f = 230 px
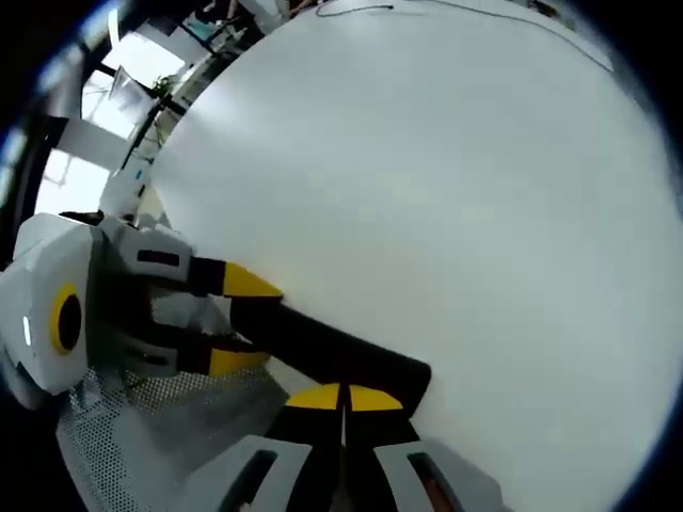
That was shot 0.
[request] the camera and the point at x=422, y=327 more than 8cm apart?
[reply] yep
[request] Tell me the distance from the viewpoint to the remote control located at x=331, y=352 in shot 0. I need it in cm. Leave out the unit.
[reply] 12.5
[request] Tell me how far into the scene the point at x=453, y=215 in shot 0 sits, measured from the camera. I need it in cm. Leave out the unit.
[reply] 12.1
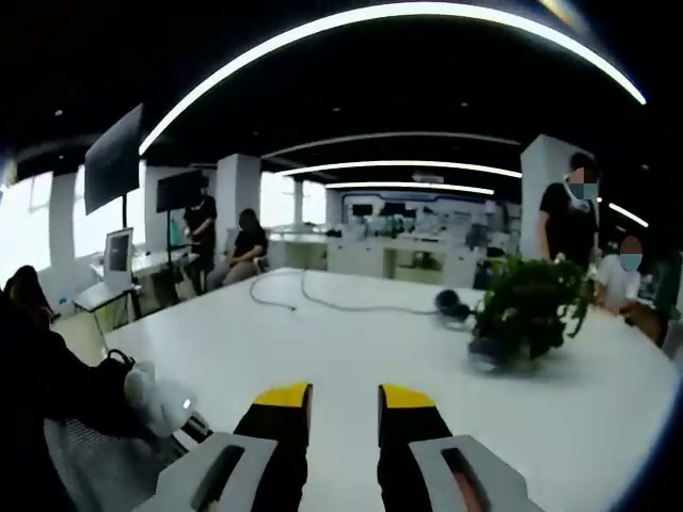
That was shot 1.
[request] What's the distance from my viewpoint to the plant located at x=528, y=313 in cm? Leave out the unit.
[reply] 40.0
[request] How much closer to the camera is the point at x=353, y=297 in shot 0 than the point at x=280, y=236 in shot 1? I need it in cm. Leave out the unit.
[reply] 341.5
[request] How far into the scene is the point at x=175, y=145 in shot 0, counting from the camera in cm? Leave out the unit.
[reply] 36.4
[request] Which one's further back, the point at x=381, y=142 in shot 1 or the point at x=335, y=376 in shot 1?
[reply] point at x=381, y=142 in shot 1
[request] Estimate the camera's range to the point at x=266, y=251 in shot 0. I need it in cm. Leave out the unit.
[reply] 17.1
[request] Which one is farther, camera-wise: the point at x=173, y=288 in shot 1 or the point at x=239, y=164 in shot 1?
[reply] point at x=239, y=164 in shot 1
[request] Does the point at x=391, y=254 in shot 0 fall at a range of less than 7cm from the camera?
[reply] nope
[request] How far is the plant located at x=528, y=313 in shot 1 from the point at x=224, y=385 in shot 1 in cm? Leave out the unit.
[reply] 71.0
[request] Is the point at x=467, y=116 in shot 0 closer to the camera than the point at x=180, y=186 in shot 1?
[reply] yep
